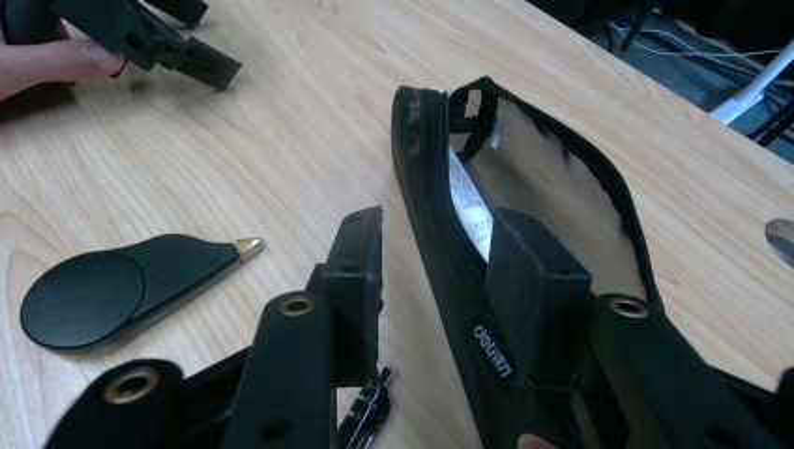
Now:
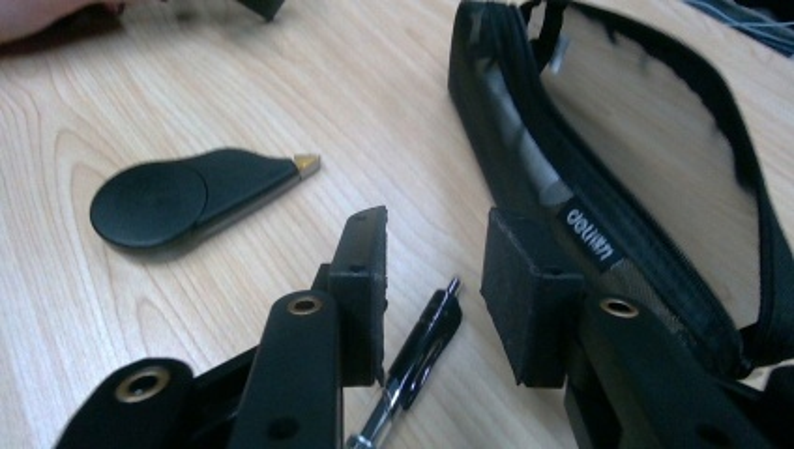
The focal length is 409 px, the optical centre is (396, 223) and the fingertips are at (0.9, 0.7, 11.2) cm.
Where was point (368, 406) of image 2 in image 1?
out of view
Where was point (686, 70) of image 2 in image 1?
[599, 170]
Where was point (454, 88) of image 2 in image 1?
[396, 166]
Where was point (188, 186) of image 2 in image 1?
[125, 278]
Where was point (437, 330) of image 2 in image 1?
[366, 424]
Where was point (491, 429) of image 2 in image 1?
out of view
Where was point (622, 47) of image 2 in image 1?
[547, 138]
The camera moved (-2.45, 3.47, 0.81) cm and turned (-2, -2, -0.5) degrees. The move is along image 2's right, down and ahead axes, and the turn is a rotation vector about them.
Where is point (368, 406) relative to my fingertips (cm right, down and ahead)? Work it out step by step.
In image 1: out of view, so can't triangulate
Estimated depth: about 15.2 cm
Right of the camera = (x - centre x) * depth / focal length = (368 - 396) * 15.2 / 409 = -1.0 cm
Down from the camera = (y - centre y) * depth / focal length = (406 - 223) * 15.2 / 409 = 6.8 cm
From the fingertips = (right, down, depth) - fingertips = (-1.0, 6.8, 15.2) - (0.9, 0.7, 11.2) = (-1.9, 6.1, 4.0) cm
Would the fingertips close on that exact spot? no
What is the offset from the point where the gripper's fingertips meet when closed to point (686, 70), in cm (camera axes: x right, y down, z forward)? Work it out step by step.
In image 1: (599, 170)
Lens distortion: small
Corrected for the turn = (599, 170) rotated by (2, 2, 0.5) degrees = (619, 156)
Disparity in y = 156 - 70 = 86 px
Pixels from centre = 156 - 223 = -67 px
Depth = (focal length * move down - pixels from centre * move ahead) / disparity = (409 * 3.47 - (-67) * 0.81) / 86 = (1419.23 - (-54.27)) / 86 = 1473.5 / 86 = 17.1 cm
Right of the camera: about 12.3 cm
Down from the camera: about -6.5 cm
From the fingertips = (right, down, depth) - fingertips = (12.3, -6.5, 17.1) - (0.9, 0.7, 11.2) = (11.4, -7.2, 5.9) cm
Would the fingertips close on that exact spot? no
